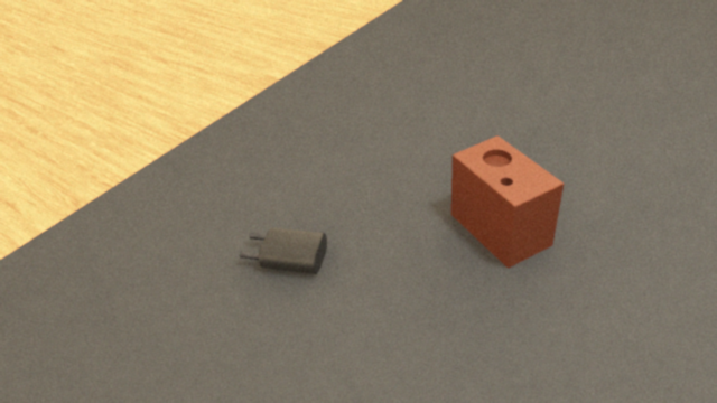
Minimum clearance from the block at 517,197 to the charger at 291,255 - 9.4cm
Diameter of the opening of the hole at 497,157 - 1.9cm
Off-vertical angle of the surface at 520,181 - 90 degrees
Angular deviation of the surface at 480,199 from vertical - 0 degrees
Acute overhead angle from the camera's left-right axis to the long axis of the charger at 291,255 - 13 degrees
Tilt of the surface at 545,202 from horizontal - 90 degrees
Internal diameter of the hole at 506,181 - 0.8cm
